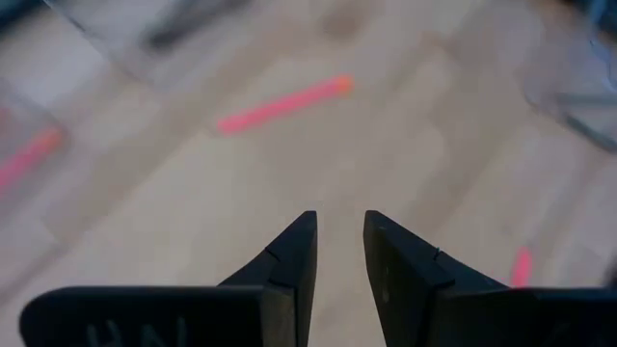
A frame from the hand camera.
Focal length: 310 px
Operator: gripper axis vs the pink pencil at (339, 85): inside 2 cm? True or false?
Robot: false
Operator: What is the remaining forward travel for the fingers to reach the pink pencil at (339, 85)?
Robot: 31.0 cm
